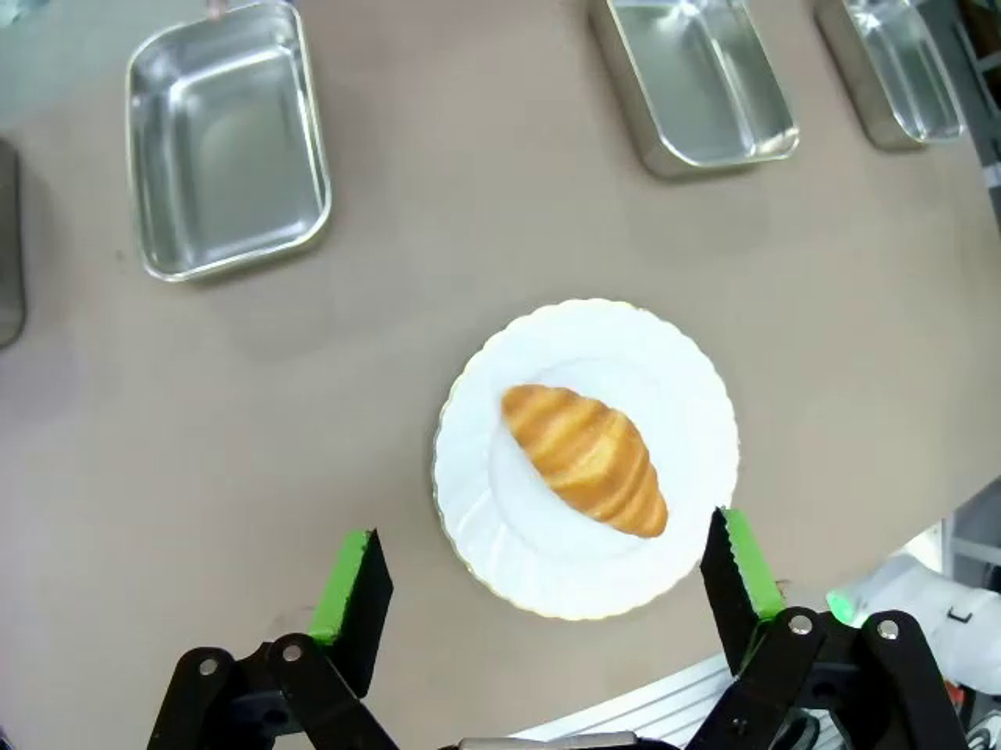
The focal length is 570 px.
> Is the croissant at (582, 444) too wide to fit in the gripper, which opens to 4 cm?
a) Yes b) No
a
> The location of the croissant at (582, 444): how do I move the round white plate at (557, 563) there, using the camera's left/right, up/down and forward/back?
a) 1.2 cm to the right, 8.9 cm down, 3.1 cm back b) 1.2 cm to the right, 8.9 cm up, 3.1 cm back
b
